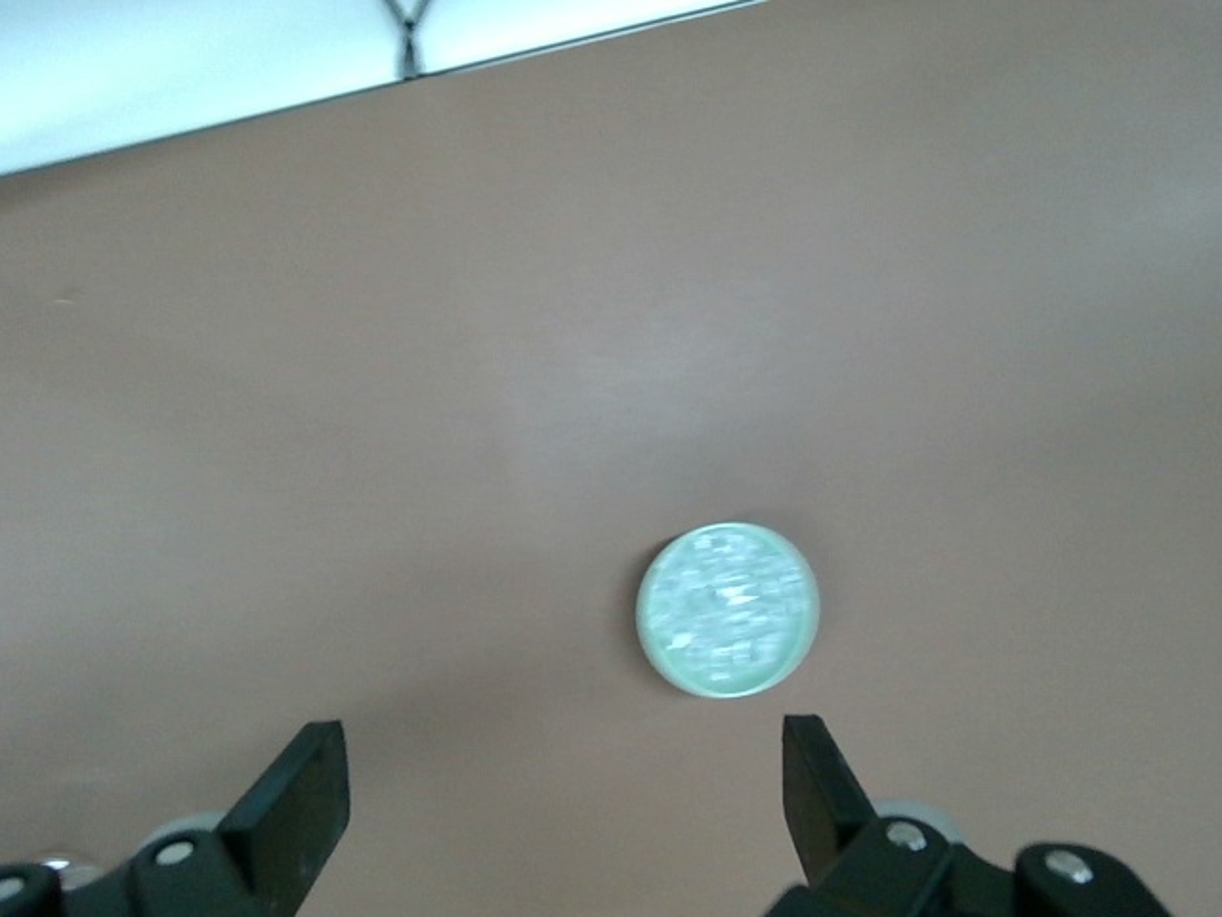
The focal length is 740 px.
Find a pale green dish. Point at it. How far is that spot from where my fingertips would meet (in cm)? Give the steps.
Where the fingertips would meet: at (566, 730), depth ≈ 16.4 cm
Pale green dish: at (728, 602), depth ≈ 58.4 cm
Ahead = object depth - fingertip depth = 58.4 - 16.4 = 42.0 cm
Right of the fingertips ≈ 10.0 cm
Down from the fingertips ≈ 5.2 cm
Distance = √(ahead² + right² + down²) = √(42.0² + 10.0² + 5.2²) = 43.5 cm
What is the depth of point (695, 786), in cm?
61.7
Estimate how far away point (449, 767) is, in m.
0.59
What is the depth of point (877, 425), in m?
0.64
